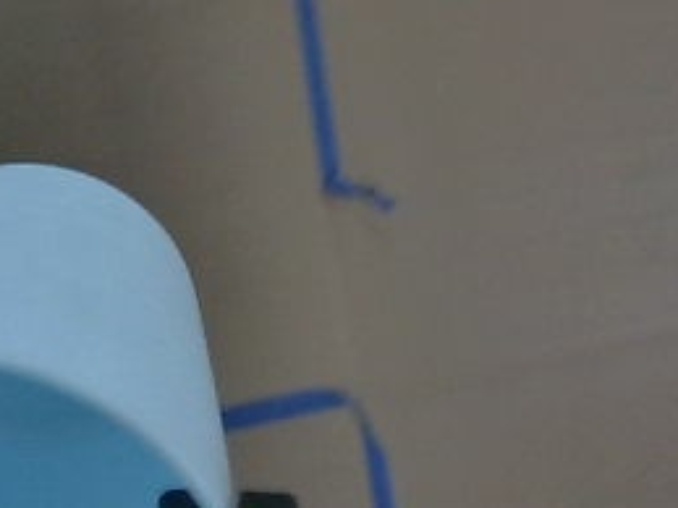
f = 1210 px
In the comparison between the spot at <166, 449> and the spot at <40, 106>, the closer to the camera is the spot at <166, 449>.
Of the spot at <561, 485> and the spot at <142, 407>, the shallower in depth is the spot at <142, 407>.
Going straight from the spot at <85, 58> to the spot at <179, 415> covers 37.0 centimetres.
